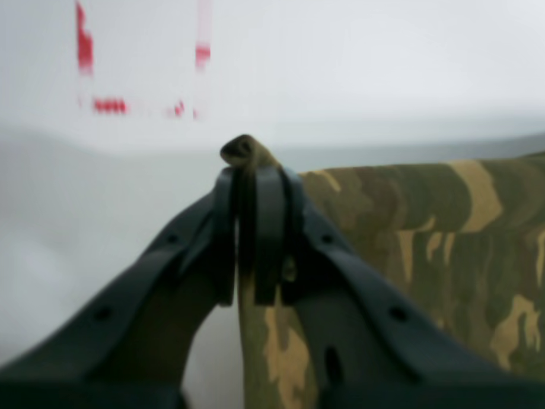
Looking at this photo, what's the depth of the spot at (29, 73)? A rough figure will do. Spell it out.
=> Twenty-two centimetres
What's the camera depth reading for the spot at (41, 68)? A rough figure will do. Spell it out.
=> Twenty-two centimetres
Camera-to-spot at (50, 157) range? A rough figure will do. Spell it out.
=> Twenty-two centimetres
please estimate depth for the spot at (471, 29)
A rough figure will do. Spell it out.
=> Twenty-one centimetres
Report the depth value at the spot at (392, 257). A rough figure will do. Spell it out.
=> Nineteen centimetres
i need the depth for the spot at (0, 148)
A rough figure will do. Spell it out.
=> Twenty-two centimetres
